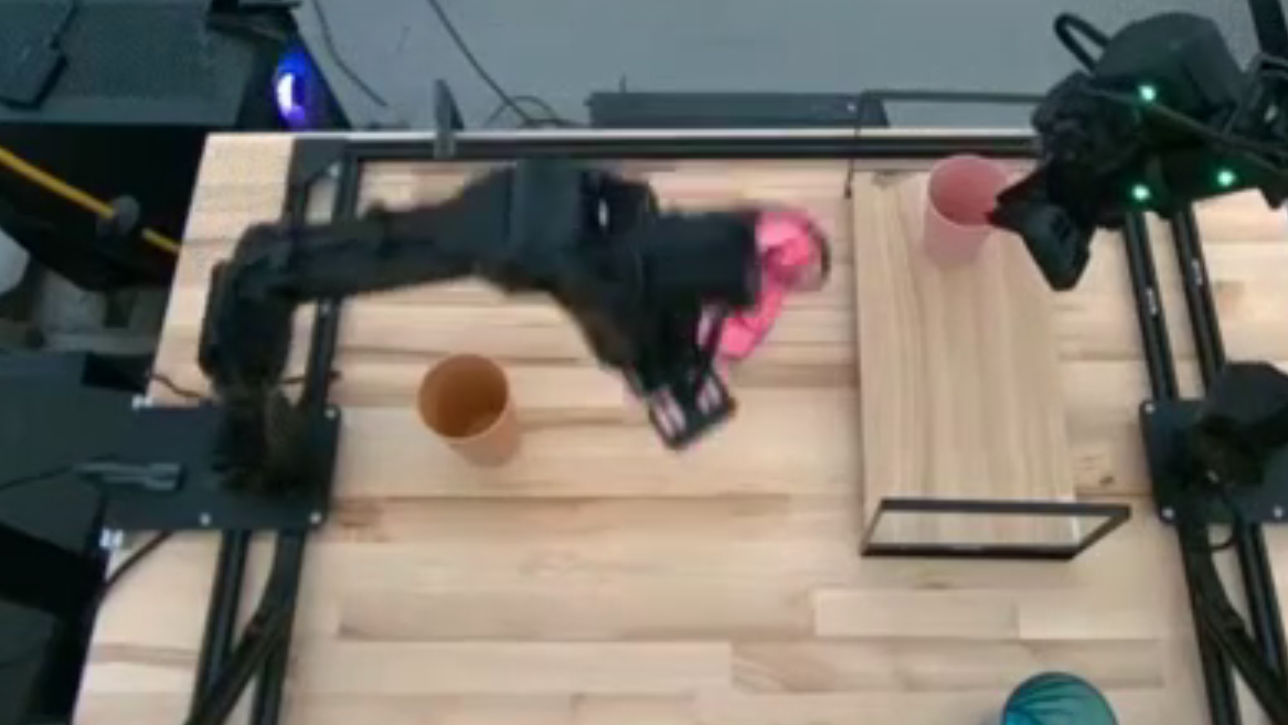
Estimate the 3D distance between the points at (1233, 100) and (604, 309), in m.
0.41
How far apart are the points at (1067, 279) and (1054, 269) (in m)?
0.01
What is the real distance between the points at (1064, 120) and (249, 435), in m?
0.68
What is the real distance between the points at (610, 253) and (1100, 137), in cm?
35.1
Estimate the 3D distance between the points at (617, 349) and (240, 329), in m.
0.23
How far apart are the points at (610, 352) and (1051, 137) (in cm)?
33.8
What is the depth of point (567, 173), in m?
0.59
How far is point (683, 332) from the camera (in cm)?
72.3
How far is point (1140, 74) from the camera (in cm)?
64.7
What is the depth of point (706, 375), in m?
0.71
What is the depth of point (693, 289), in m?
0.62
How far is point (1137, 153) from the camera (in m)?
0.71
